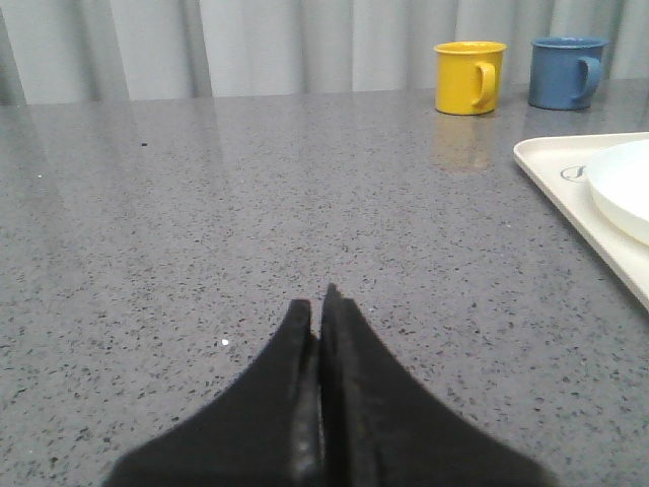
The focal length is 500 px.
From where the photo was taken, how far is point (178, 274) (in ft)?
0.916

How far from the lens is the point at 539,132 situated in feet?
1.577

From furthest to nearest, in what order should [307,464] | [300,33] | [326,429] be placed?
[300,33] > [326,429] > [307,464]

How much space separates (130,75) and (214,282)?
0.516m

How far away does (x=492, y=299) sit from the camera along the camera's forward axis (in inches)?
9.52

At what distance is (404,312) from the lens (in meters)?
0.237

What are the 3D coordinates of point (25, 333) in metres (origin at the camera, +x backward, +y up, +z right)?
(-0.239, -0.054, -0.143)

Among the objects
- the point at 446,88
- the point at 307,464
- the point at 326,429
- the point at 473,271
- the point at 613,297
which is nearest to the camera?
the point at 307,464

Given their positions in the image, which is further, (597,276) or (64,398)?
(597,276)

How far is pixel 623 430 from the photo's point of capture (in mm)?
171

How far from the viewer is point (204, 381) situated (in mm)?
203

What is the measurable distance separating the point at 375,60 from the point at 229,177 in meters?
0.351

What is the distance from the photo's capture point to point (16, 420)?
19.0 cm

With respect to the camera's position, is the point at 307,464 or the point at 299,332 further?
the point at 299,332

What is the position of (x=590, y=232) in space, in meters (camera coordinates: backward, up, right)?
(-0.275, -0.007, 0.145)

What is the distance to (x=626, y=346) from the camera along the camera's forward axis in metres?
0.208

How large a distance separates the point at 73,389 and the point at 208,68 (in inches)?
22.62

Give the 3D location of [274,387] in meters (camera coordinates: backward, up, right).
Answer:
(-0.075, -0.025, -0.008)

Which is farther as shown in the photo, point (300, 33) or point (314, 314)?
point (300, 33)

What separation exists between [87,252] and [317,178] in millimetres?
177

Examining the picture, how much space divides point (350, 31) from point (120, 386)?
58.0 centimetres

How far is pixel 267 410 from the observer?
68 mm

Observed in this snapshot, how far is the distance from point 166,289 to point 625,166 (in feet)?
1.049
